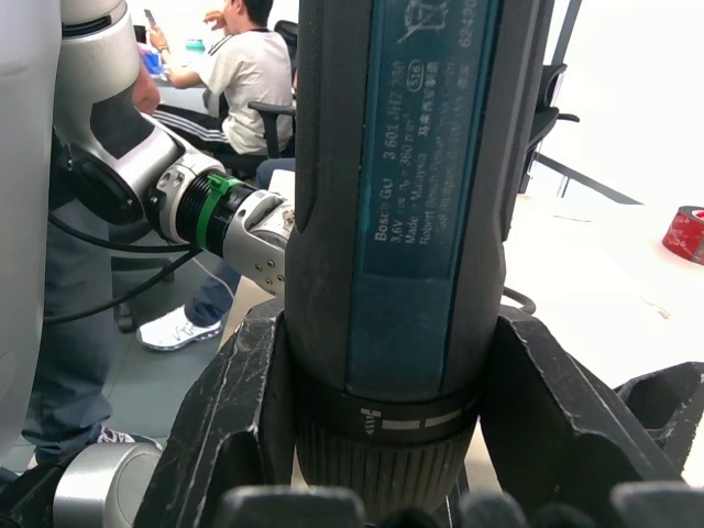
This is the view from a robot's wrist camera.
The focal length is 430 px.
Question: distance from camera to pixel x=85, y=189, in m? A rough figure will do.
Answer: 0.30

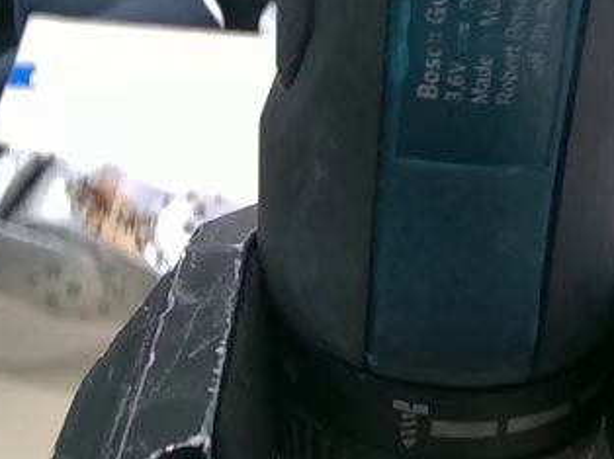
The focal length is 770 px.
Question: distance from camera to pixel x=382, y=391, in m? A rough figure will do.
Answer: 0.07

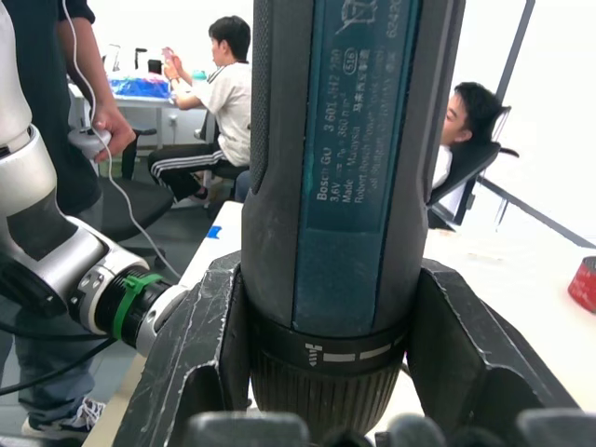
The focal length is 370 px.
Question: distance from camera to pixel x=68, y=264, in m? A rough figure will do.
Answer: 0.27

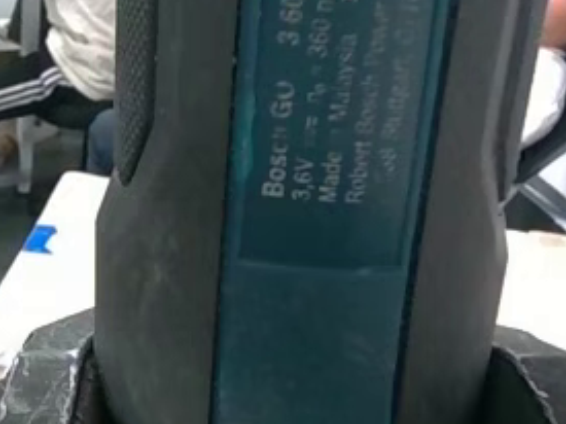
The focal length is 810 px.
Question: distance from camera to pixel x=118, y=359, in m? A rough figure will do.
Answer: 0.07

